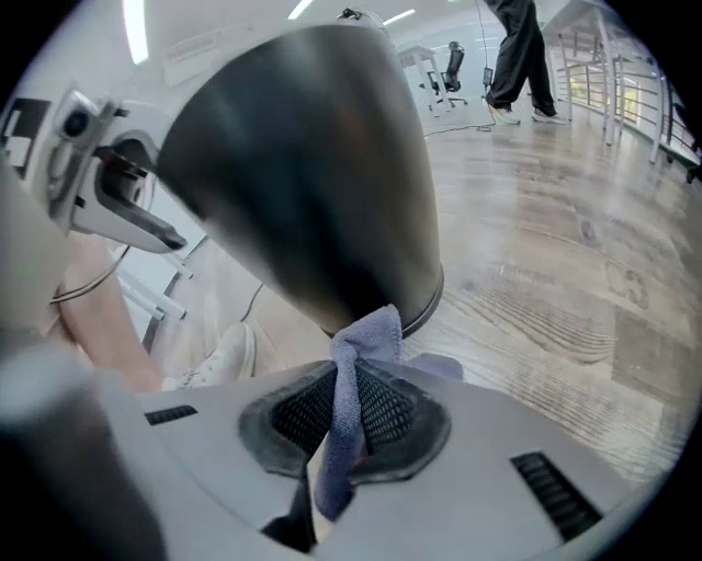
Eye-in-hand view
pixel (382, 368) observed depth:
92 mm.
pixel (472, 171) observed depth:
343 mm.
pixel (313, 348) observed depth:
240 mm.
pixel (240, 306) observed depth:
413 mm.
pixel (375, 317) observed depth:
119 mm.
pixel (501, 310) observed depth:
154 mm.
